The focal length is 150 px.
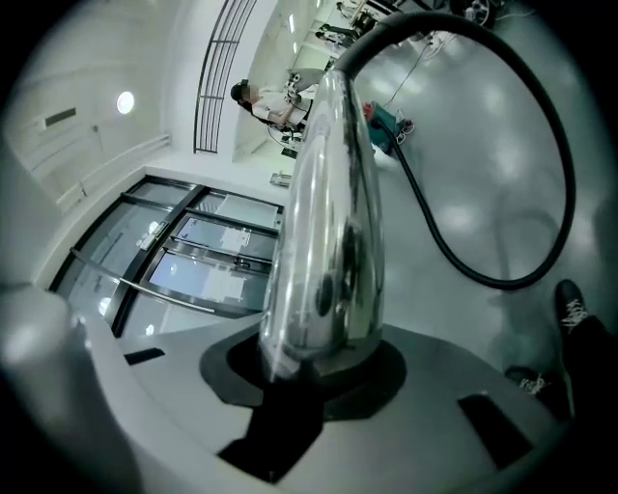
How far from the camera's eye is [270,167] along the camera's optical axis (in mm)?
4292

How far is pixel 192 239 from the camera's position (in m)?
2.140

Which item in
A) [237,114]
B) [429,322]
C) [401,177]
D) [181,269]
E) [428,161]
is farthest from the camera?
[237,114]

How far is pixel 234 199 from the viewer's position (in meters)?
3.208

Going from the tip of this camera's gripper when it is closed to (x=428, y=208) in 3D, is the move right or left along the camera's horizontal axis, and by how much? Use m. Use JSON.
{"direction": "right", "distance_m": 0.749}

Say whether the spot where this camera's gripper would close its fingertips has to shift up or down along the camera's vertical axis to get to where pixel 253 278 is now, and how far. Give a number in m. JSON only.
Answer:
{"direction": "down", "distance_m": 0.502}

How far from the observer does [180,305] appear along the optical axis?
4.896 feet

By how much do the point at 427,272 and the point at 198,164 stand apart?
15.667 ft

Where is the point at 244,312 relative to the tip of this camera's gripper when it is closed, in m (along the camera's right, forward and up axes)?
(-0.792, 1.685, -0.883)

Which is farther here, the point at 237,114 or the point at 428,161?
the point at 237,114

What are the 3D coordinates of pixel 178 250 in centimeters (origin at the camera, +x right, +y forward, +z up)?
(-200.4, 191.9, -12.6)

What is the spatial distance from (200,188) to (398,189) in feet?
12.446

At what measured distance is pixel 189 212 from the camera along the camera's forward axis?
2426 millimetres

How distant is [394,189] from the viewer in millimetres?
1040

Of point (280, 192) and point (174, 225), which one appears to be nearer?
point (174, 225)

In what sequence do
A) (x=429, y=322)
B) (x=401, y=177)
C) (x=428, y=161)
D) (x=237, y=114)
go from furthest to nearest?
(x=237, y=114) → (x=401, y=177) → (x=428, y=161) → (x=429, y=322)

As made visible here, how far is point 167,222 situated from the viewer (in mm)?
2025

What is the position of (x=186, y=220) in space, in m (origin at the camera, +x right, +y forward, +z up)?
(-2.190, 2.307, 0.411)

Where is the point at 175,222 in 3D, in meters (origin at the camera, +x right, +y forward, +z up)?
(-2.343, 2.158, 0.365)

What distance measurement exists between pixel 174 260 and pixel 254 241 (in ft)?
4.504

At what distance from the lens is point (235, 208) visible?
3012 millimetres

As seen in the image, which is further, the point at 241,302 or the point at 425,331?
the point at 241,302

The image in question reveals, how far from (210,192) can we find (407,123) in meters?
3.860

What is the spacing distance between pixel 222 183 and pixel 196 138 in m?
2.085

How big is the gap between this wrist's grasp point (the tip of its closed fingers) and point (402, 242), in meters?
1.034

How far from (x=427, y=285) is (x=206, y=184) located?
415.2 centimetres

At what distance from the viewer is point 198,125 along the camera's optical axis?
2.921 meters
